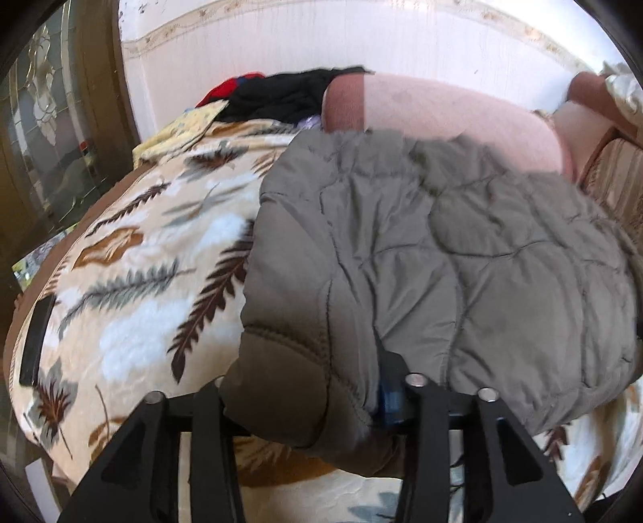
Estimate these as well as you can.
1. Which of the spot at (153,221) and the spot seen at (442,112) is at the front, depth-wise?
the spot at (153,221)
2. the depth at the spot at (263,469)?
12.5 cm
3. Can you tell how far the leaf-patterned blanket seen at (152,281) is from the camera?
25.8 cm
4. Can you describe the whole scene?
A puffy grey-olive quilted garment lies on a cream blanket printed with brown and grey leaves, with black gripper parts in front of it. Pink upholstered furniture, some bunched clothes and a pale wall are behind, and a dark phone-like object rests at the left.
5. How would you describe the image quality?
Fairly sharp, with wide-angle distortion
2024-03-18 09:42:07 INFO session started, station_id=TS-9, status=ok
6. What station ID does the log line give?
TS-9
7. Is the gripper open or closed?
The black gripper's jaws look open, with a gap between them.
